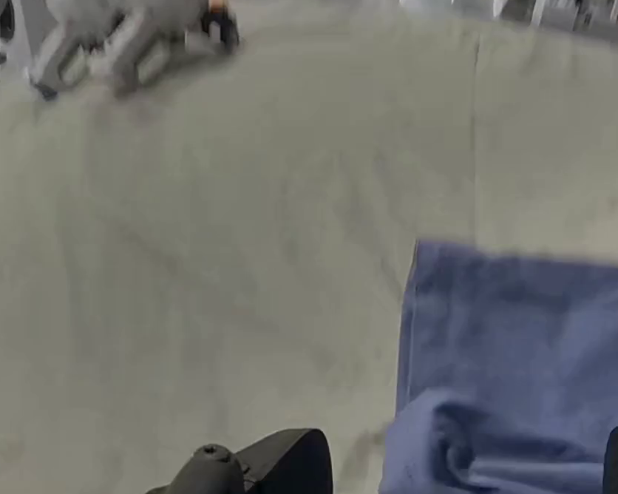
Point (371, 18) sits 27.1 inches from the camera.
Of point (205, 275) and point (254, 336), nearest the camera position is point (254, 336).
The 3D distance between point (371, 18) and point (254, 336) comes to 25.7 inches.
